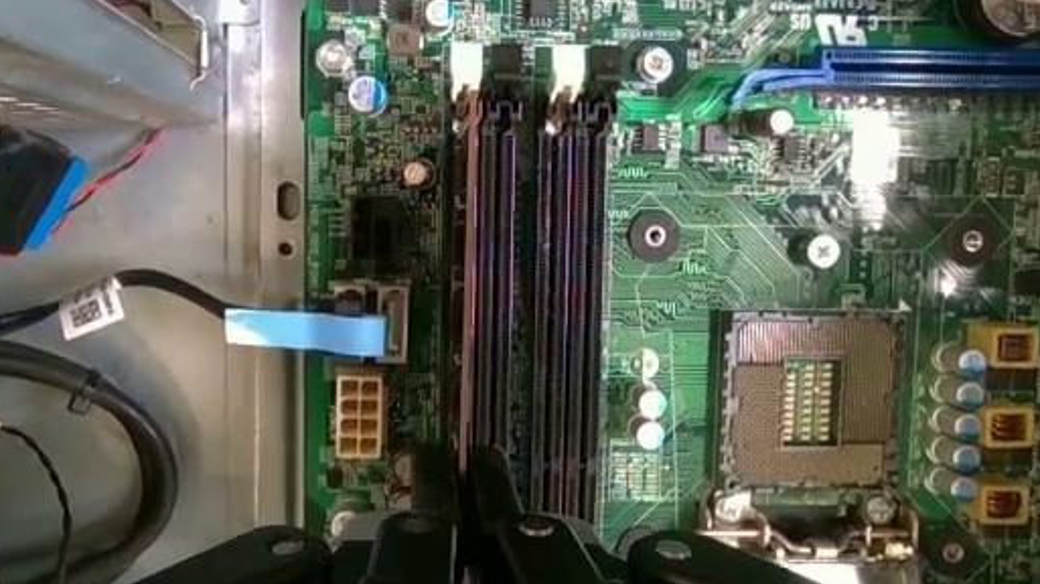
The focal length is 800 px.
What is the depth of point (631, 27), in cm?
18.1
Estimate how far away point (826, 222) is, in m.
0.185
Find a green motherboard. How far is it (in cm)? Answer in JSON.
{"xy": [789, 238], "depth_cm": 18.5}
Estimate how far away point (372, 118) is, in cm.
18.1
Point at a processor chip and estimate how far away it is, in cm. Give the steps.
Location: (811, 384)
Edges: (724, 399), (897, 399)
Size in pixels = 897 - 724 = 173 px
Physical size ~ 4.1 cm
Distance = focal length * physical size / size in pixels = 800 * 4.1 / 173 = 19.0 cm
